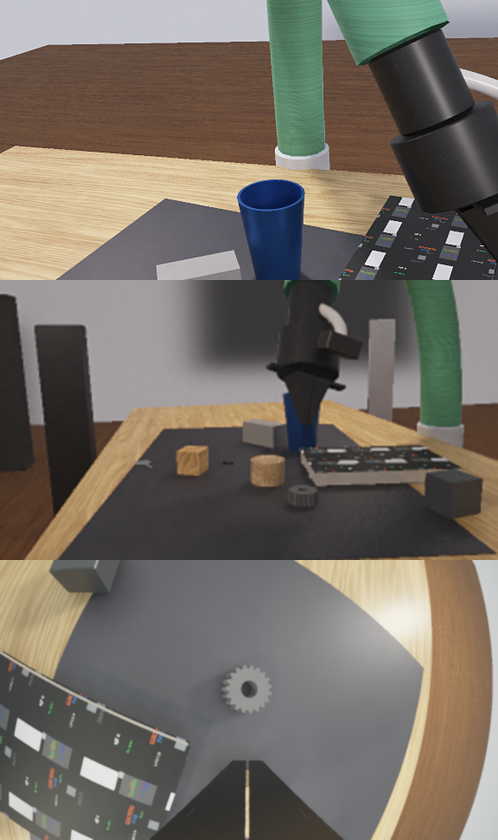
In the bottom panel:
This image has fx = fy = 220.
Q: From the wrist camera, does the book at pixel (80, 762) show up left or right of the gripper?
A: left
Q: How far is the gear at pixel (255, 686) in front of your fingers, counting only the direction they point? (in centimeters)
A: ~9 centimeters
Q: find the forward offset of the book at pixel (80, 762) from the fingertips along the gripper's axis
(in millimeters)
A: ~24 millimeters
